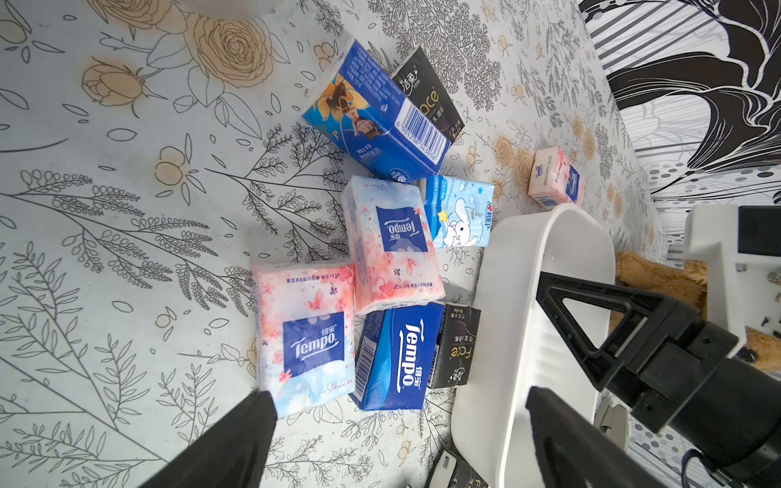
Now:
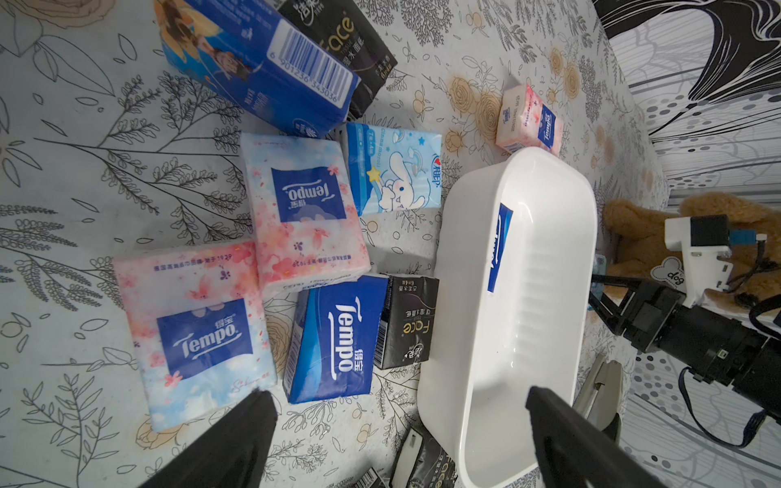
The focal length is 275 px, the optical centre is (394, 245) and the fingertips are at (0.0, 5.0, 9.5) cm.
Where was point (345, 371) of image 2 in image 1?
[407, 385]
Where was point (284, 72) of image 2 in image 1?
[403, 136]
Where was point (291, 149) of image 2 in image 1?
[388, 191]
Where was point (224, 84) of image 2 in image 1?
[347, 138]
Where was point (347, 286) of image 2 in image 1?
[415, 309]
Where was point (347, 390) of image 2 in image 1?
[407, 403]
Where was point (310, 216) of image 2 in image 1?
[404, 248]
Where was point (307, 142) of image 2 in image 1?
[398, 186]
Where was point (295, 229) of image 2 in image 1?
[394, 257]
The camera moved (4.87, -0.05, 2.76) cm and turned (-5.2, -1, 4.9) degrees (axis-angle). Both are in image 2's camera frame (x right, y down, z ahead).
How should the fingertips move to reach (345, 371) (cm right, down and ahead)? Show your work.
Same point in image 1: (407, 385)
Lens distortion: small
Corrected for the turn = (407, 385) rotated by (5.2, 1, -4.9) degrees = (422, 353)
Disparity in x = 422 - 345 = 77 px
Pixels from centre = 422 - 394 = 28 px
Depth = (focal length * move right - pixels from centre * move ahead) / disparity = (275 * 4.87 - 28 * 2.76) / 77 = (1339.25 - 77.28) / 77 = 1261.97 / 77 = 16.4 cm
Right of the camera ≈ -2.9 cm
Down from the camera ≈ 7.0 cm
From the fingertips = (right, down, depth) - fingertips = (-2.9, 7.0, 16.4) - (0.0, 5.0, 9.5) = (-2.9, 2.0, 6.9) cm
Between the fingers? no
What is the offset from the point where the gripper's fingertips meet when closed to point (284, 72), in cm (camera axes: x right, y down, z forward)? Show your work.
Same point in image 1: (403, 136)
Lens distortion: small
Corrected for the turn = (403, 136) rotated by (5.2, 1, -4.9) degrees = (397, 105)
Disparity in x = 397 - 284 = 113 px
Pixels from centre = 397 - 394 = 3 px
Depth = (focal length * move right - pixels from centre * move ahead) / disparity = (275 * 4.87 - 3 * 2.76) / 113 = (1339.25 - 8.28) / 113 = 1330.97 / 113 = 11.8 cm
Right of the camera ≈ -4.7 cm
Down from the camera ≈ -7.0 cm
From the fingertips = (right, down, depth) - fingertips = (-4.7, -7.0, 11.8) - (0.0, 5.0, 9.5) = (-4.7, -12.0, 2.3) cm
Between the fingers? no
